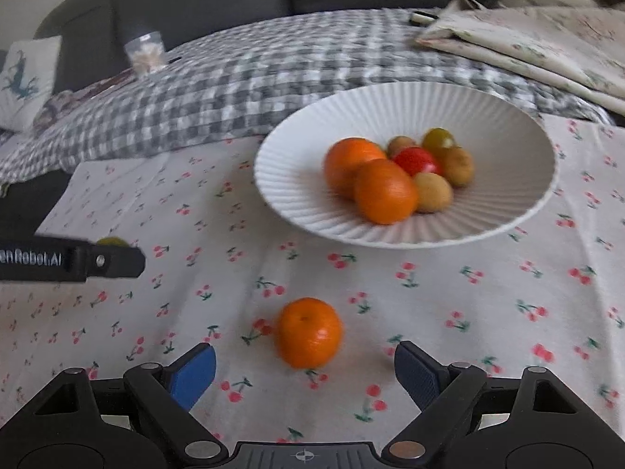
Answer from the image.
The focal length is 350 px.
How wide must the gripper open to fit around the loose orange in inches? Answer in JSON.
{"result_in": 1.3}
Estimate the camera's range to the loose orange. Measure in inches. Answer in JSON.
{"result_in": 6.4}
